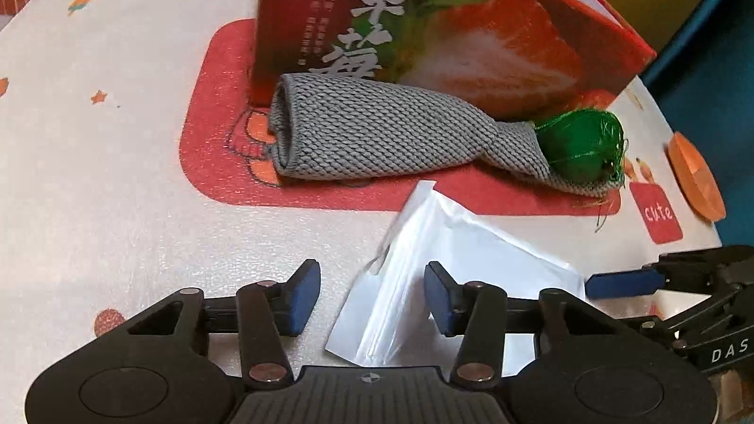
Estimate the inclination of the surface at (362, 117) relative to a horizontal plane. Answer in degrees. 27
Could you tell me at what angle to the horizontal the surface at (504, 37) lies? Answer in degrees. 89
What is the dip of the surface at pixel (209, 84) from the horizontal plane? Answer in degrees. 0
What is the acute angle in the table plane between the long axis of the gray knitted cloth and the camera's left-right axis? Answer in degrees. 8
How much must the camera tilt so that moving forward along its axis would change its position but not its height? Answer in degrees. 56
